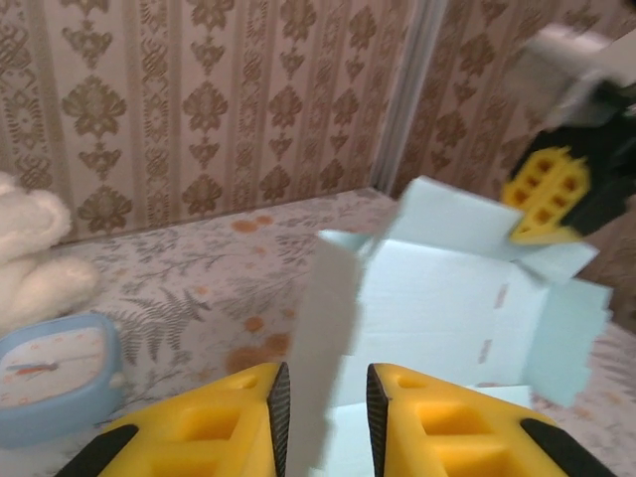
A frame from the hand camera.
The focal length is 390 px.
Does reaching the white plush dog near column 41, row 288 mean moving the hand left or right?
left
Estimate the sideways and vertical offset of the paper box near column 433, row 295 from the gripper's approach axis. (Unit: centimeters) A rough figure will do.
right: 7 centimeters; down: 7 centimeters
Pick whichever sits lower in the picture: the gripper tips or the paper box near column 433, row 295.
the gripper tips
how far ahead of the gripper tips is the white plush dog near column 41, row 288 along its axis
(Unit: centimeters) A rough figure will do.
21 centimeters
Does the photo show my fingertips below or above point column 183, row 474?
above
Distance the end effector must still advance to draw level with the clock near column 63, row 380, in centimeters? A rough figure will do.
14 centimeters
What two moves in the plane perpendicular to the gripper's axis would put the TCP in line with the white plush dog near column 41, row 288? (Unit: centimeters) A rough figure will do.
left: 24 centimeters; down: 11 centimeters
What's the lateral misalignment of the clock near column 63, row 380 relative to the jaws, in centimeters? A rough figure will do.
left: 20 centimeters
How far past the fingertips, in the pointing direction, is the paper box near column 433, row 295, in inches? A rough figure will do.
5 inches
